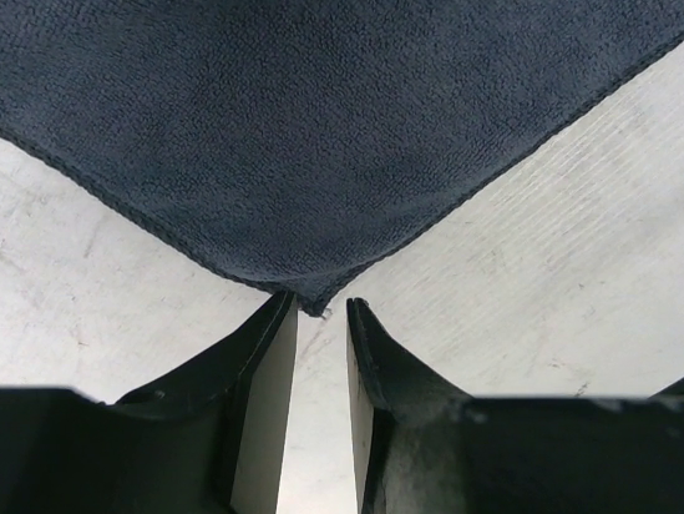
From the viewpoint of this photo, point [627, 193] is 6.7 in away.
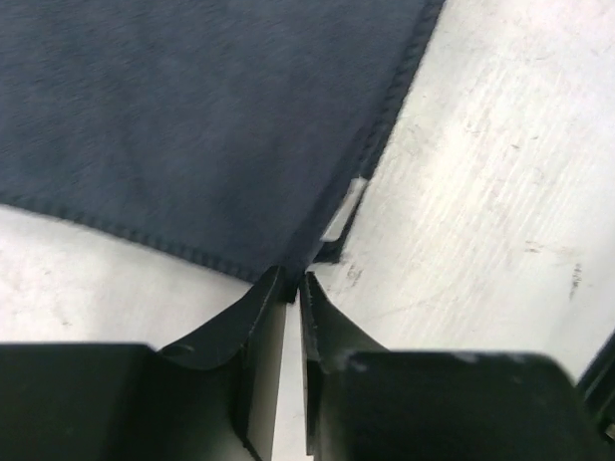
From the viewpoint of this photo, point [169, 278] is 6.2 in away.
